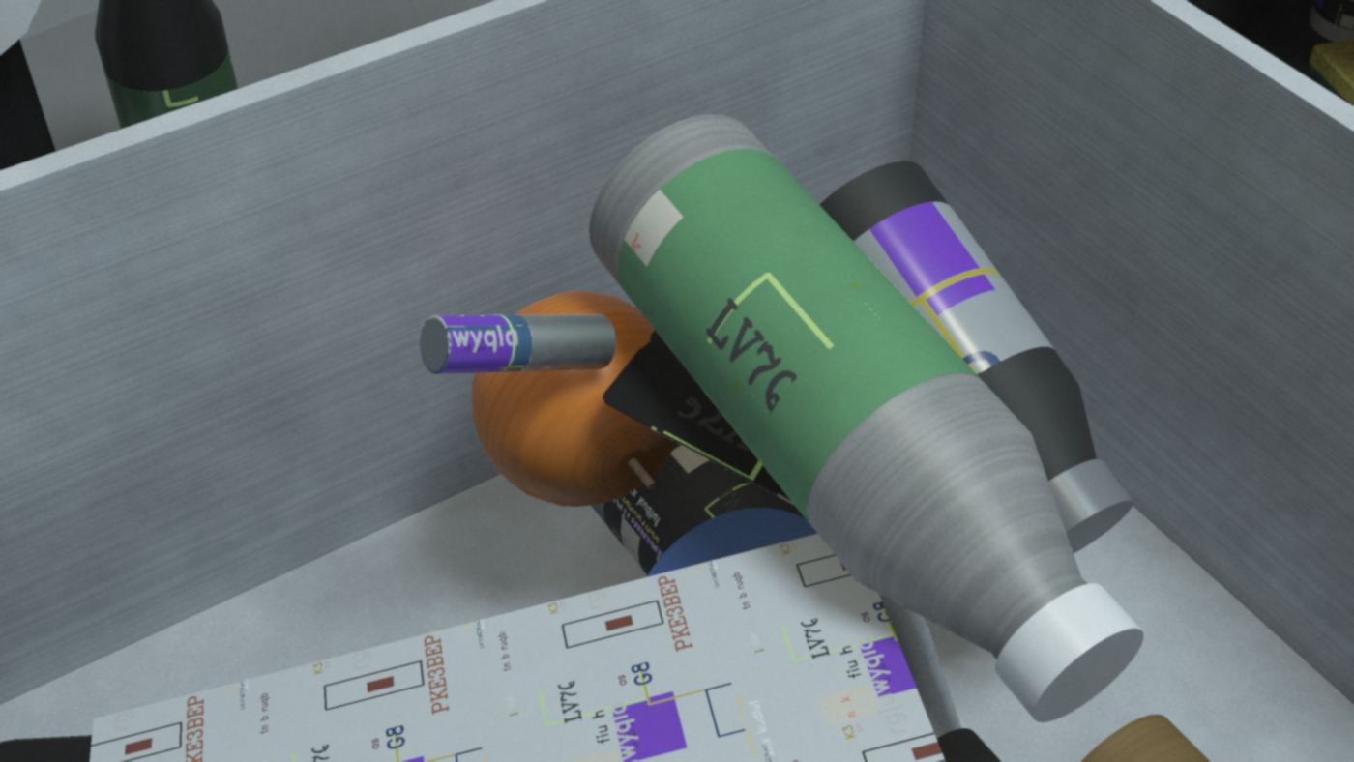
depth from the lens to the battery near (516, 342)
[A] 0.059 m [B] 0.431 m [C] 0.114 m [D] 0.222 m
B
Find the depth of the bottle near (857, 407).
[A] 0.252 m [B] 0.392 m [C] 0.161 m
B
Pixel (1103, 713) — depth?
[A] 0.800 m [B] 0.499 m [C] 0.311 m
B
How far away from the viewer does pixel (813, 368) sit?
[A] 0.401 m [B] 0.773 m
A
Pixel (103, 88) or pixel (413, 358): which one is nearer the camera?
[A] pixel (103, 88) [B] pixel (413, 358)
B
